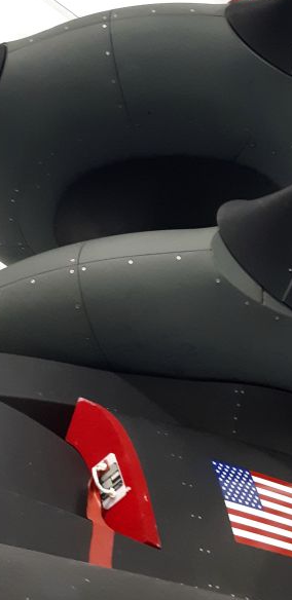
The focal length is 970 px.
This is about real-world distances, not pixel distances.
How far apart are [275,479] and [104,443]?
540 mm

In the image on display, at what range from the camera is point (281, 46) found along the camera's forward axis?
2.65m

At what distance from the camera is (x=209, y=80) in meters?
2.68

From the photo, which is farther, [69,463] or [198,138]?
[198,138]

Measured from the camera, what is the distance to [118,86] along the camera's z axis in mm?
2696

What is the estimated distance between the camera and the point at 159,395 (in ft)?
8.27

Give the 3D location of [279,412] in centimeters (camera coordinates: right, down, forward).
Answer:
(35, 30, 259)

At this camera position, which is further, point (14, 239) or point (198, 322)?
point (14, 239)

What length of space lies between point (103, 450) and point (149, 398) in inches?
15.5

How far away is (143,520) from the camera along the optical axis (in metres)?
1.96

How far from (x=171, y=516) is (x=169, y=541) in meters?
0.07

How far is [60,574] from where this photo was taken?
1503 millimetres

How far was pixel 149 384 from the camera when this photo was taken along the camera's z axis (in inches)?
99.5

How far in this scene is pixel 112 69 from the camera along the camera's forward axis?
2.69m

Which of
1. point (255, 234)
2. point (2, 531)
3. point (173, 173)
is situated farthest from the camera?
point (173, 173)

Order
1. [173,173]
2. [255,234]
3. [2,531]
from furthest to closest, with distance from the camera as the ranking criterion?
1. [173,173]
2. [255,234]
3. [2,531]

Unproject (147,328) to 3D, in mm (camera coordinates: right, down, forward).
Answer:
(4, 72, 2497)

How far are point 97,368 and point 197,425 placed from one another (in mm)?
301

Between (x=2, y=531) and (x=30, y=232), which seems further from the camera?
(x=30, y=232)

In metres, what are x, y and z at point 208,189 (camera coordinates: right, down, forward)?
(0.19, -0.33, 2.91)

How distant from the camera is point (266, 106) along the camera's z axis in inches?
107

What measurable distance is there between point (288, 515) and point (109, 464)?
1.78 feet

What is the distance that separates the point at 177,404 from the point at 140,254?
0.40 meters
